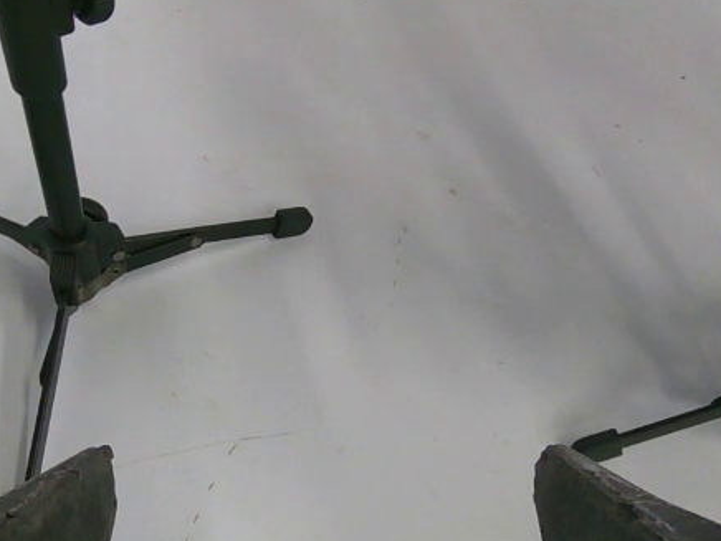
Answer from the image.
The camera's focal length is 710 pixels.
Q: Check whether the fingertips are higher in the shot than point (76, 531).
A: Yes.
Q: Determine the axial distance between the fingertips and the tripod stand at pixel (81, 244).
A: Roughly 15.7cm ahead of the tips.
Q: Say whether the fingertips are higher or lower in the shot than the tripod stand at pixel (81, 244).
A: The fingertips are lower in the shot.
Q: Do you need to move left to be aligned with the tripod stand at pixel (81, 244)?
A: yes
